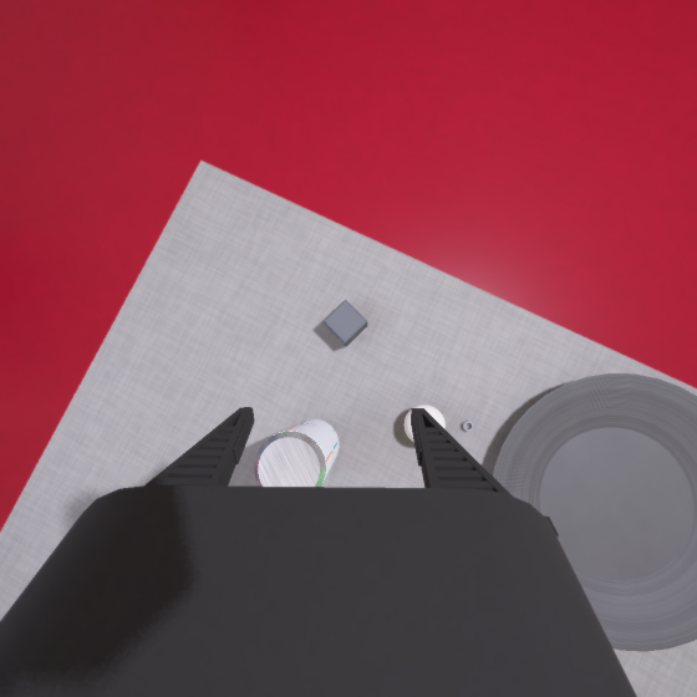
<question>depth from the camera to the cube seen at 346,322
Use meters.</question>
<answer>0.41 meters</answer>
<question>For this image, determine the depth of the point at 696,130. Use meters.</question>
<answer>1.34 meters</answer>
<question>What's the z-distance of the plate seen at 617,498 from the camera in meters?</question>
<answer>0.41 meters</answer>
